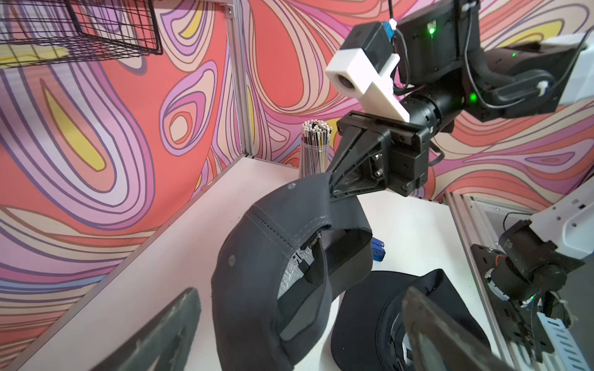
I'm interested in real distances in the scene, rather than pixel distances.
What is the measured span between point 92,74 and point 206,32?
309 millimetres

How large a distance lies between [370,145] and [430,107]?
93 mm

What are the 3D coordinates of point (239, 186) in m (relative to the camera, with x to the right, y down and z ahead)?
(-0.185, 0.014, 0.659)

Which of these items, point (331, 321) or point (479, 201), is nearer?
point (331, 321)

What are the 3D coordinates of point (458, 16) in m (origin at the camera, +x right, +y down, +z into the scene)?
(0.160, -0.155, 0.207)

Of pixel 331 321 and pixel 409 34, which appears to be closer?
pixel 409 34

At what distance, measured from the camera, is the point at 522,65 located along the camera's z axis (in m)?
0.21

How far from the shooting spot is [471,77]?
0.748ft

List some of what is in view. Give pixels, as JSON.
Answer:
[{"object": "dark strap", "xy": [313, 257]}]

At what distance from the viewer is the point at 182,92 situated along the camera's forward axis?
529mm

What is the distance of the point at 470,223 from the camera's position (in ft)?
1.88

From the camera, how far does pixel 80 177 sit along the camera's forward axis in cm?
36.8

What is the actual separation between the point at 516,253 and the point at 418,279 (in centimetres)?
18.8

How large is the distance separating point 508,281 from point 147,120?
0.80 m

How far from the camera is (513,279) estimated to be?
38.8cm

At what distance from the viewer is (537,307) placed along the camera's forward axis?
389 millimetres

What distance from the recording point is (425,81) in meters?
0.23

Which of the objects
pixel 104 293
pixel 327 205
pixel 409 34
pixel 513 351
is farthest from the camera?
pixel 104 293
